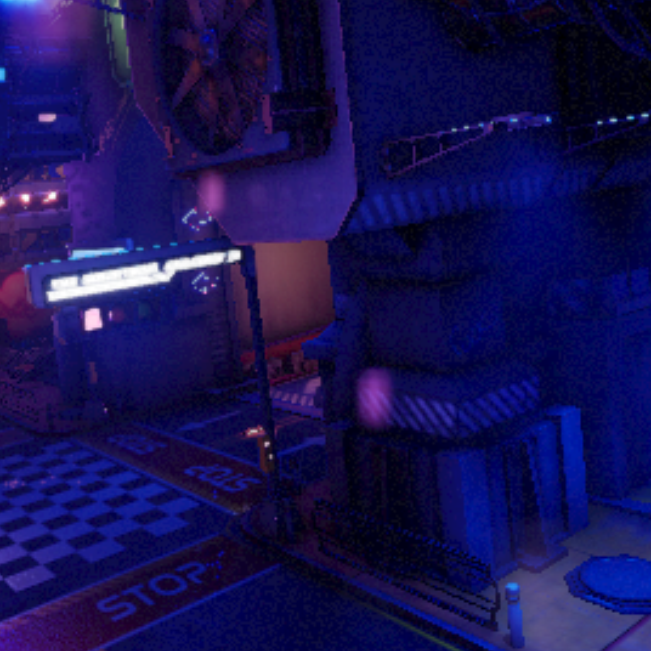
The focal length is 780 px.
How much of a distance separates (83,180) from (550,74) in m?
22.7

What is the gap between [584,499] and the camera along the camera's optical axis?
58.3 feet

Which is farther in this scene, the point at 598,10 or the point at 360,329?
the point at 360,329

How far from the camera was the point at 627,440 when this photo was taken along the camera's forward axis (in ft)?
63.0

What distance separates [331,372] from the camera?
2156 centimetres

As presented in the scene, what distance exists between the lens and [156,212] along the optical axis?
3234cm

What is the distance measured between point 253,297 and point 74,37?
17.1 meters

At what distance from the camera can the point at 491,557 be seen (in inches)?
621

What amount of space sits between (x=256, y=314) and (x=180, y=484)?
7.85 meters

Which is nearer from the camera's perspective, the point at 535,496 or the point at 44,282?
the point at 44,282

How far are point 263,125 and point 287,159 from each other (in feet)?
2.27

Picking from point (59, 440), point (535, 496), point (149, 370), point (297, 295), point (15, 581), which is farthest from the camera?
point (297, 295)

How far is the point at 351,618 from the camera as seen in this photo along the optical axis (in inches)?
608

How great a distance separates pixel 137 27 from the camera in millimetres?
17075

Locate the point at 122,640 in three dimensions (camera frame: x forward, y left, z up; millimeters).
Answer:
(15371, 4017, -6101)

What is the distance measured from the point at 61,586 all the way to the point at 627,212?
15937mm

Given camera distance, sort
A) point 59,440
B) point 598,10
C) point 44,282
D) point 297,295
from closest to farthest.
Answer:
point 598,10 → point 44,282 → point 59,440 → point 297,295

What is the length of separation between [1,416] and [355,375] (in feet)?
70.4

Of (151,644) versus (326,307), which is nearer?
(151,644)

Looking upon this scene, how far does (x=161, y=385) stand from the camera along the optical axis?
32.5 m

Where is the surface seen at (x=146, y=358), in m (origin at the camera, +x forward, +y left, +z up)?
(32.02, 7.51, -1.28)

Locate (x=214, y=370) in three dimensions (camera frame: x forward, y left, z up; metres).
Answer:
(34.62, 5.04, -1.91)

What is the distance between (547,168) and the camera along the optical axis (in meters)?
16.0
